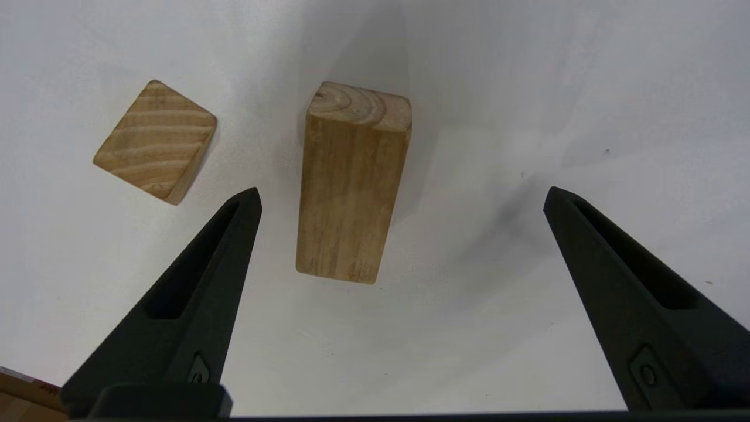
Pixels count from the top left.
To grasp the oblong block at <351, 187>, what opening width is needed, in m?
0.029m

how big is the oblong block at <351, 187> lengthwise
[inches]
2.6in

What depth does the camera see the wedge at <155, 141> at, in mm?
128mm

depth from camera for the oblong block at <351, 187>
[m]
0.113m

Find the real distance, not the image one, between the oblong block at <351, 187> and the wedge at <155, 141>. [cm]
7.2cm

